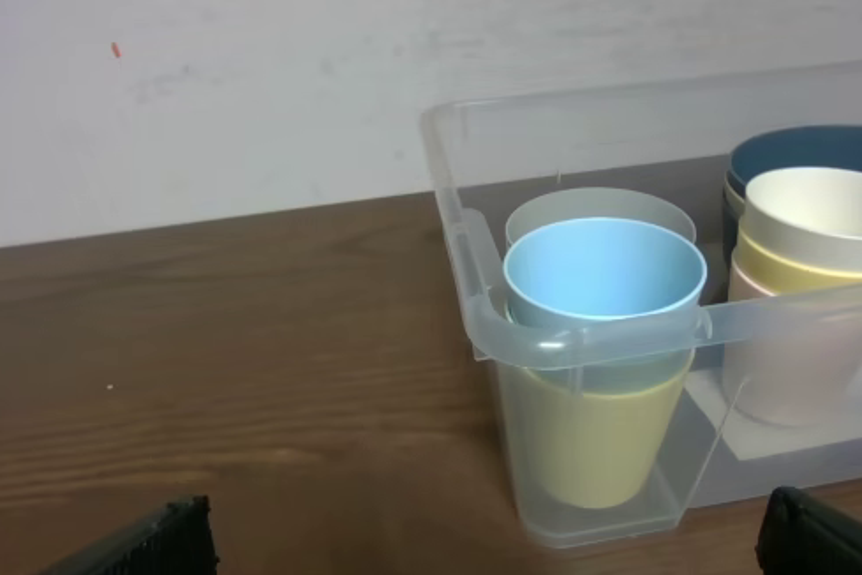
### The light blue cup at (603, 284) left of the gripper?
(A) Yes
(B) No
(B)

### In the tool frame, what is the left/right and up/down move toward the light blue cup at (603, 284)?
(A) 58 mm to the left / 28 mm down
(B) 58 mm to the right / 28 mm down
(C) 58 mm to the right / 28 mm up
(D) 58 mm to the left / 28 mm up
(B)

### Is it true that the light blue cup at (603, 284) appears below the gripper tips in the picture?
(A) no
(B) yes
(A)

